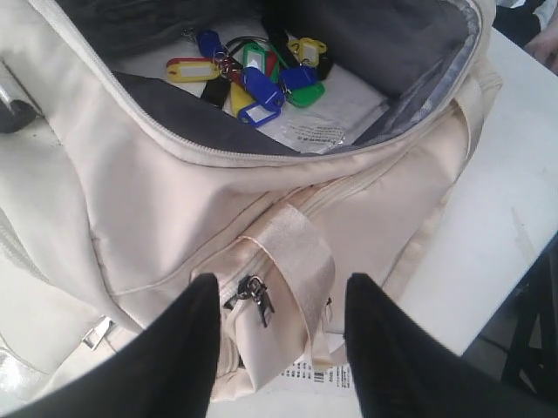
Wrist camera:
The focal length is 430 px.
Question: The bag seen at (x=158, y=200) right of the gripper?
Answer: no

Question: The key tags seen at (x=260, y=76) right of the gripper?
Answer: no

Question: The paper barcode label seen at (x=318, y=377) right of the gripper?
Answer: yes

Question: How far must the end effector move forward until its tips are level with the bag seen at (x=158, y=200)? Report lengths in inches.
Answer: The gripper's remaining advance to be level with the bag seen at (x=158, y=200) is 2.9 in.

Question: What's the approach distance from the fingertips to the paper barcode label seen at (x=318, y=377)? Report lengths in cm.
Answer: The paper barcode label seen at (x=318, y=377) lies ahead of the gripper tips, along the gripper axis, by 16.5 cm.

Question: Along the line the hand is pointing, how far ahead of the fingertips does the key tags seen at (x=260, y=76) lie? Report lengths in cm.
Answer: Measured along the approach axis, the fingertips are short of the key tags seen at (x=260, y=76) by 29.1 cm.

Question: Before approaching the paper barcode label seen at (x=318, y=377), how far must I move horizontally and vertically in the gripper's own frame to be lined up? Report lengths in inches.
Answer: Aligning the claw with the paper barcode label seen at (x=318, y=377) in the gripper's frame takes 1.2 in right and 7.3 in down.

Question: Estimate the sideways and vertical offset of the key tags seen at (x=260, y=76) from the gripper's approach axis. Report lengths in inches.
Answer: The alignment correction needed for the key tags seen at (x=260, y=76) in gripper coordinates is 0.7 in left and 1.3 in up.

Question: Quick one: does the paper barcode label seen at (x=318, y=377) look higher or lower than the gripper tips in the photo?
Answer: In the photo, the paper barcode label seen at (x=318, y=377) appears lower than the gripper tips.

